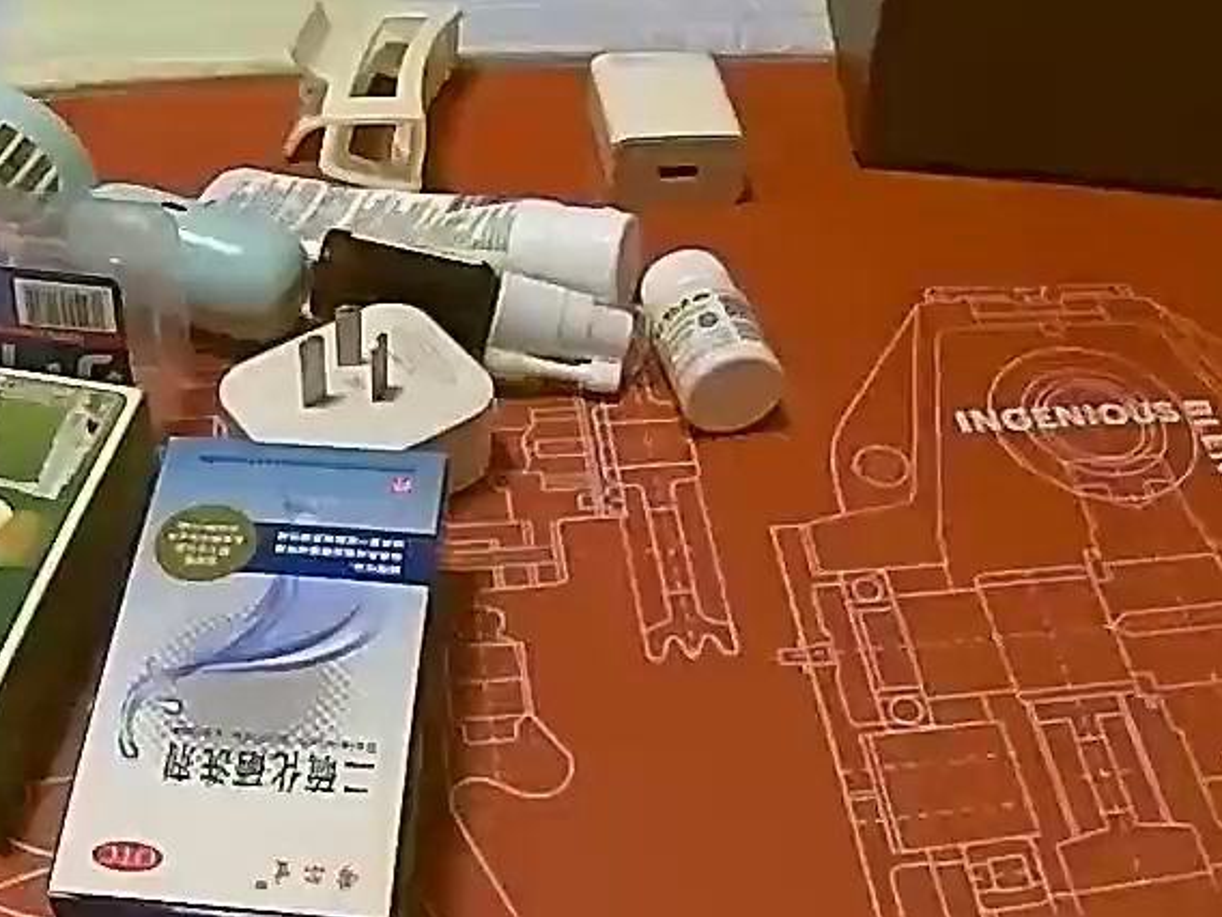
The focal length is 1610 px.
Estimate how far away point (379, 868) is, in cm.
28.2
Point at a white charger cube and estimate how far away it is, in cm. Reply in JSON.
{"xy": [670, 138], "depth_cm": 46.9}
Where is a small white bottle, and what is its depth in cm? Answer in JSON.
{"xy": [717, 362], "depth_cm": 40.2}
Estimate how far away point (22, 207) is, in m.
0.376
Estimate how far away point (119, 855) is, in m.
0.278
